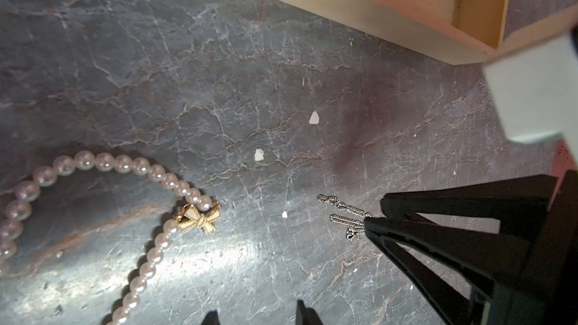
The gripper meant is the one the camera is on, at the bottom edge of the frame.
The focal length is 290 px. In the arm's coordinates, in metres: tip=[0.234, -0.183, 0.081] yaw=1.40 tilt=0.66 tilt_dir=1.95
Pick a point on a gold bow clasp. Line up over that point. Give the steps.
Gold bow clasp: at (199, 218)
Where the gripper would land: (187, 246)
Gap right in the image: about 0.005 m
Gap up in the image: about 0.015 m
Image right, in the arm's axes = (cos(yaw), sin(yaw)) = (cos(1.40), sin(1.40)) = (0.170, 0.985)
Image up, in the arm's axes = (-sin(yaw), cos(yaw)) = (-0.985, 0.170)
Move = gap right * image right + gap up * image up = 0.005 * (0.170, 0.985) + 0.015 * (-0.985, 0.170) = (-0.014, 0.007) m
Goal = tip + move = (0.234, -0.183) + (-0.014, 0.007) = (0.220, -0.176) m
Distance to move = sqrt((-0.014)^2 + 0.007^2) = 0.016 m
Lined up already (within 0.02 m)? 0.016 < 0.02, so yes
